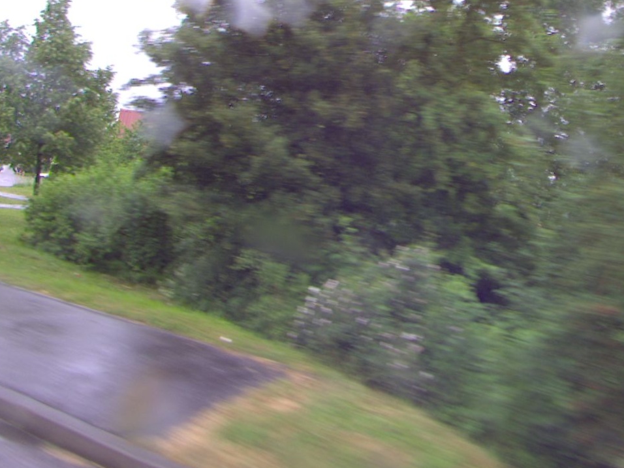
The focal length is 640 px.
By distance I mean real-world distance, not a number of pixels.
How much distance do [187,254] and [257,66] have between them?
4.26m

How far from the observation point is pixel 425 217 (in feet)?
35.4

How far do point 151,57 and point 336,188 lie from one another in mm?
3284

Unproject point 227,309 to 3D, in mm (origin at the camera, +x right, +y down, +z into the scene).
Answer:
(-1301, 1135, 10356)

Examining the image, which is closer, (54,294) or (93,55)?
(54,294)

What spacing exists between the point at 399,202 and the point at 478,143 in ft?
6.22

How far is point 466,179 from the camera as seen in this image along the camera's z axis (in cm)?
1155

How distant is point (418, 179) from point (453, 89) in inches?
71.6

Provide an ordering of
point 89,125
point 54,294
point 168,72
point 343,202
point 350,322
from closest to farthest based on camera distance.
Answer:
1. point 350,322
2. point 54,294
3. point 168,72
4. point 343,202
5. point 89,125

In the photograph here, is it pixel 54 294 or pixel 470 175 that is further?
pixel 470 175

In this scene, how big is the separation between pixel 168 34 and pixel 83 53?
12177mm

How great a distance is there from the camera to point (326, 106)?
9.47 m

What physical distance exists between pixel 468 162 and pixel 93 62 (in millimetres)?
14996

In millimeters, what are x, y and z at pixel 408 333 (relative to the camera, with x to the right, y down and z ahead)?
(1046, 1032, 6854)

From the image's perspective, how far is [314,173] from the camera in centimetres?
1080

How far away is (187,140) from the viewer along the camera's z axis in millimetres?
9437

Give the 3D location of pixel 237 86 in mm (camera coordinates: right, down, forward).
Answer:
(-1121, -2176, 10031)

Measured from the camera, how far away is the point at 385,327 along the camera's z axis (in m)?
7.14

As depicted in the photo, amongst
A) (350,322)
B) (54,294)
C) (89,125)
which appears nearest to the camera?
(350,322)

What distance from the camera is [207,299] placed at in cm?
1083

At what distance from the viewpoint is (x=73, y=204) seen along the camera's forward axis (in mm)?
13341

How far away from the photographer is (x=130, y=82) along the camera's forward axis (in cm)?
1021

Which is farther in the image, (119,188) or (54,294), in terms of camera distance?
(119,188)
